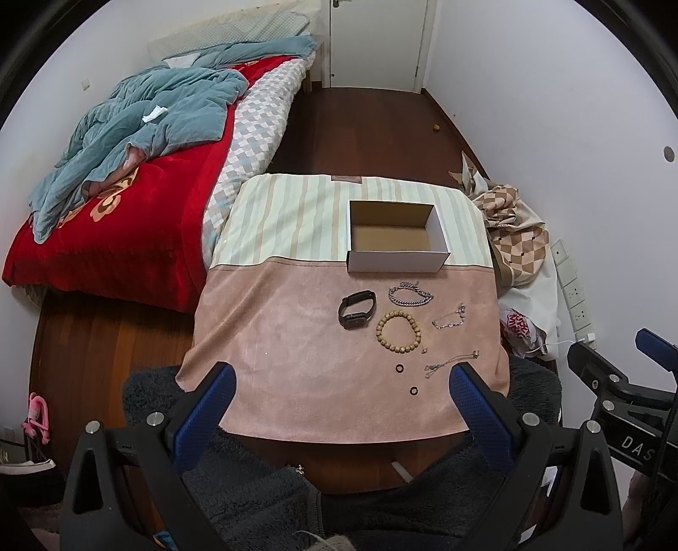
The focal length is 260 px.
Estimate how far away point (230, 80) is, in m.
0.707
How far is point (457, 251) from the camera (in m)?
0.509
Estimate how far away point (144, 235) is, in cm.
47.0
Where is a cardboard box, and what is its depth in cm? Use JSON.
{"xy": [389, 236], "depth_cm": 51.9}
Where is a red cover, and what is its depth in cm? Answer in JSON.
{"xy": [132, 242], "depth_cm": 47.4}
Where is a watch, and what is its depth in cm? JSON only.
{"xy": [356, 320], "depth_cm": 41.4}
